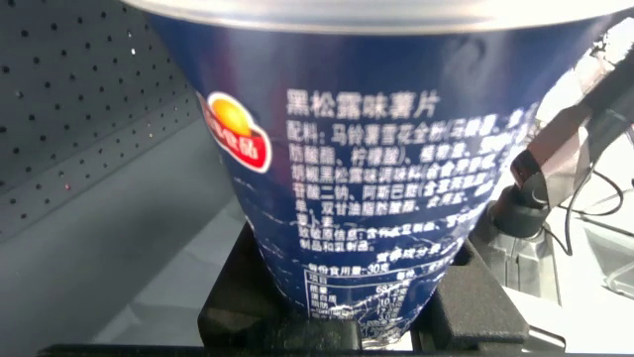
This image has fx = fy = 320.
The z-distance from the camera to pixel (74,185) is 0.390 m.
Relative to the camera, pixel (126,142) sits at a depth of 0.438 m.
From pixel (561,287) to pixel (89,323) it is 0.525 m.
